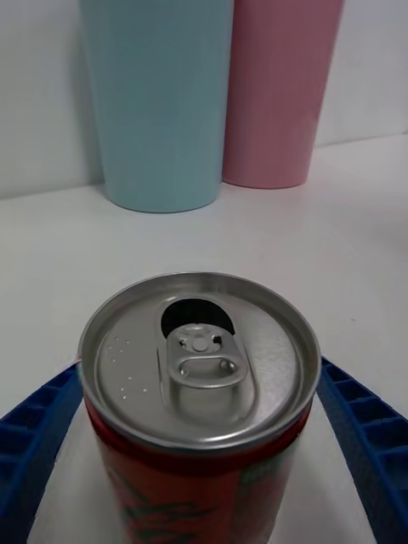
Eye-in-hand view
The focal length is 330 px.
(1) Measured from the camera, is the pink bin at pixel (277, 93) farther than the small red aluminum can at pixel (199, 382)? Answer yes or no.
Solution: yes
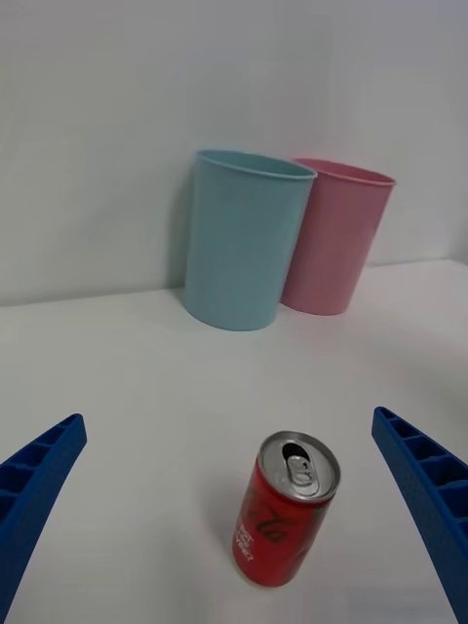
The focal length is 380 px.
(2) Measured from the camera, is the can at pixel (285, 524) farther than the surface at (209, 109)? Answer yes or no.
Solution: no
